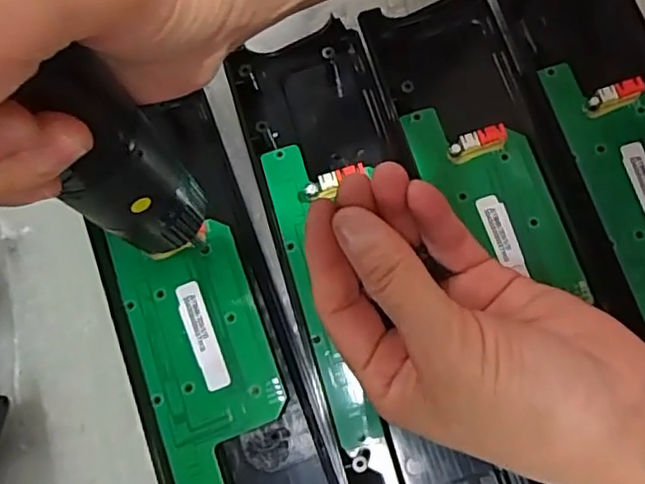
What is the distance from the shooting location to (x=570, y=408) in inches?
6.30

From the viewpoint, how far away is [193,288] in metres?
0.271

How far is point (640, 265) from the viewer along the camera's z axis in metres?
0.250

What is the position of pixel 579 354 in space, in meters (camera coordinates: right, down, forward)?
(0.078, 0.034, 0.173)

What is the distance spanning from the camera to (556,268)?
253 millimetres

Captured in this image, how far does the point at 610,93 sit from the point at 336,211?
0.160m

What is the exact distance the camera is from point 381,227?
186 mm

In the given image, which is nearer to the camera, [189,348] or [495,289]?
[495,289]

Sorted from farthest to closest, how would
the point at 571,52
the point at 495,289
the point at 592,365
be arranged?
the point at 571,52, the point at 495,289, the point at 592,365

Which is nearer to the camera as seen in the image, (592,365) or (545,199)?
(592,365)

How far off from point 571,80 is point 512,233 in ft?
0.276

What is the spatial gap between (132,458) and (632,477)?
0.200 metres

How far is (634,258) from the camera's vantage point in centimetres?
25.1

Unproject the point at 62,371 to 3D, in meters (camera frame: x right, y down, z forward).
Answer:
(-0.117, 0.059, 0.278)

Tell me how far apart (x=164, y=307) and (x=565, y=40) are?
9.09 inches

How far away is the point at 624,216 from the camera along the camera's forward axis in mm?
257

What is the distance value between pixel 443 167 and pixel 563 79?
7.5 cm

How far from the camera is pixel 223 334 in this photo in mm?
265

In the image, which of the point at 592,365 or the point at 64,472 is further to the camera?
the point at 64,472

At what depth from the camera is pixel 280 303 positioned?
27.6 cm

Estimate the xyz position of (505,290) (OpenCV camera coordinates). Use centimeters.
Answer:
(6.6, 1.8, 20.6)

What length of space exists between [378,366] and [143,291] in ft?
0.408

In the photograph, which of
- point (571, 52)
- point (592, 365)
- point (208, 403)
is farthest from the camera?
point (571, 52)
